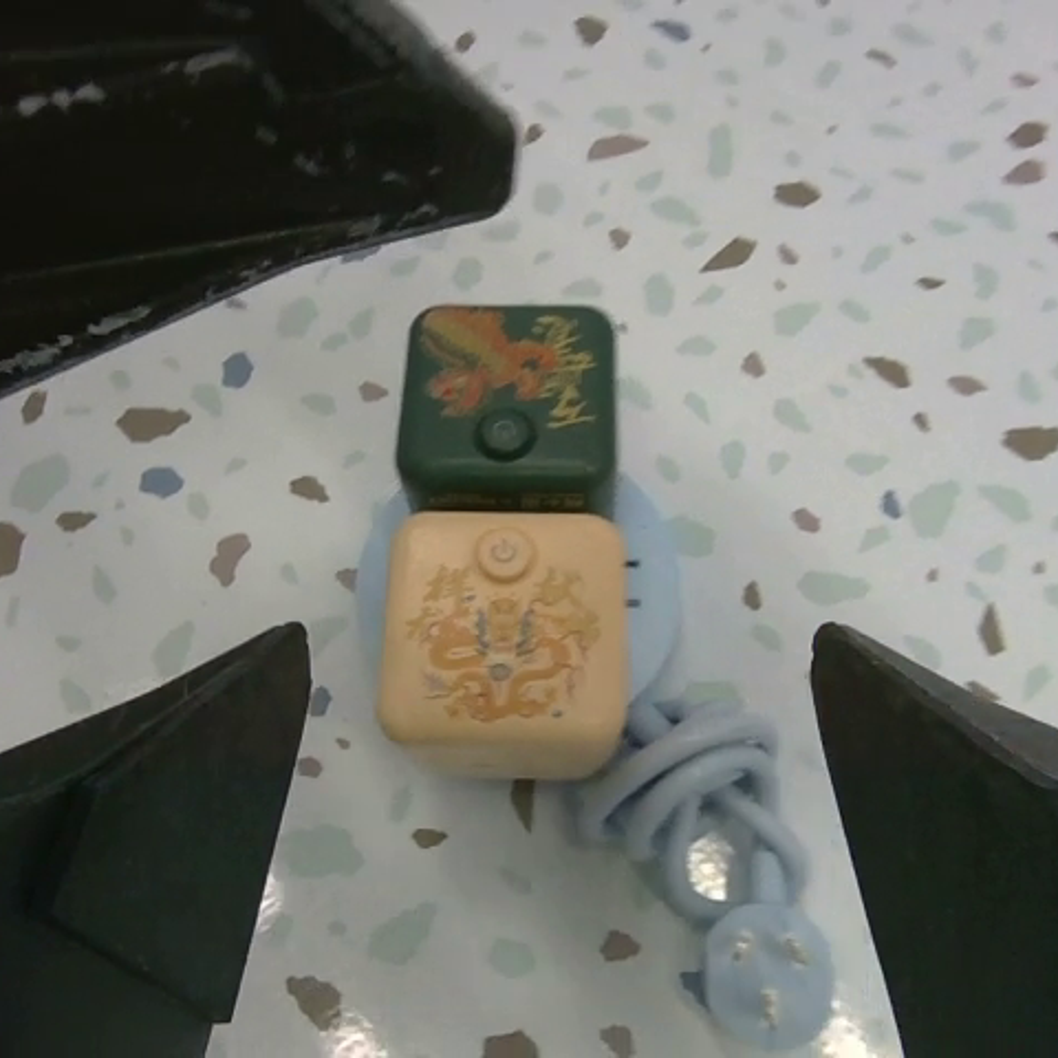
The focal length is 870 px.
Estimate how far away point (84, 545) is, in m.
0.299
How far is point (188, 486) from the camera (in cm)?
30.8
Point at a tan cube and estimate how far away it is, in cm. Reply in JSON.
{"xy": [497, 640], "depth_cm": 19.6}
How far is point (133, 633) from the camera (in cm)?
28.7
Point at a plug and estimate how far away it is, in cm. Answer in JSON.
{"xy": [765, 977], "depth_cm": 22.7}
